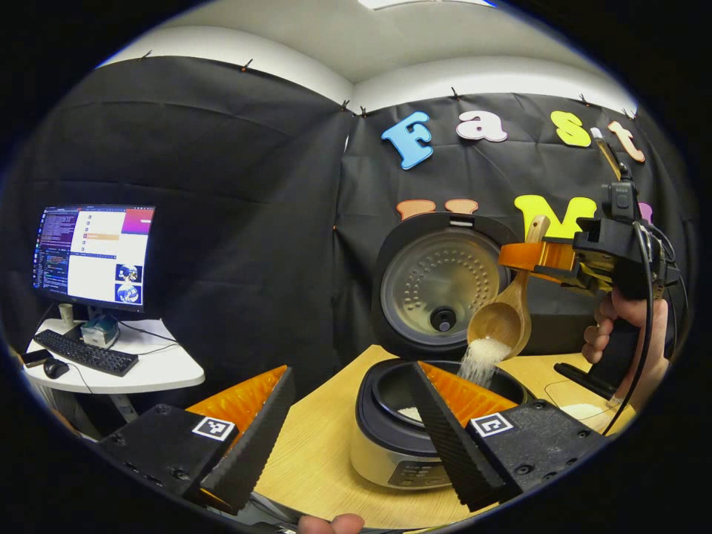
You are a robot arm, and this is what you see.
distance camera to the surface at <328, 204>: 39.3 inches
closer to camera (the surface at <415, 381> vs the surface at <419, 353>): The surface at <415, 381>
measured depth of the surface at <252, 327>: 30.7 inches
